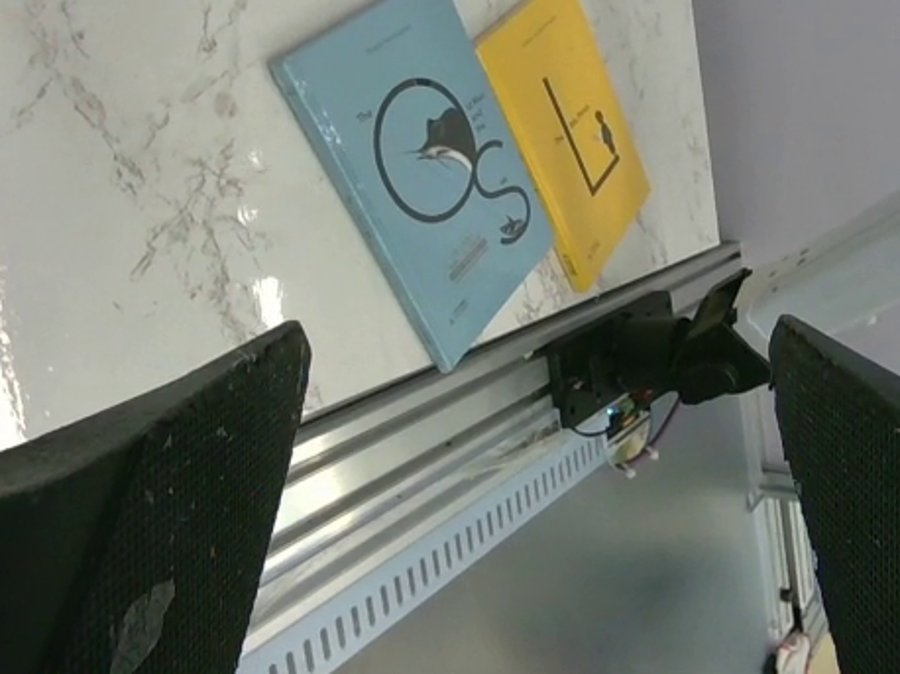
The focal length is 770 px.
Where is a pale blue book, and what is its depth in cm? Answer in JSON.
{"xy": [390, 99], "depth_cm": 46.1}
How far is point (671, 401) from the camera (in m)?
0.750
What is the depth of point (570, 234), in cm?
60.7
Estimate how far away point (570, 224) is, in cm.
60.8
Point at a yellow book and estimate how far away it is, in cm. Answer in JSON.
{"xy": [539, 56], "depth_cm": 58.7}
